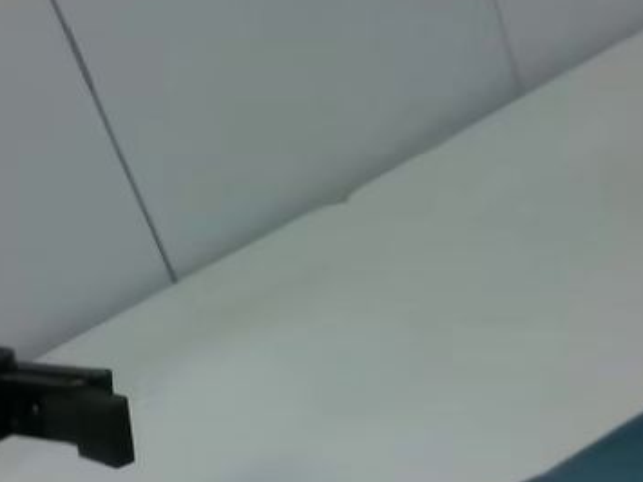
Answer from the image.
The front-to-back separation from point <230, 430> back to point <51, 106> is 21.1 centimeters.
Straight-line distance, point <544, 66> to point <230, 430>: 57.0 centimeters.
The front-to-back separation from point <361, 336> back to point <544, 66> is 37.7 centimeters.
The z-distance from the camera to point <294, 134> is 93.5 centimeters.
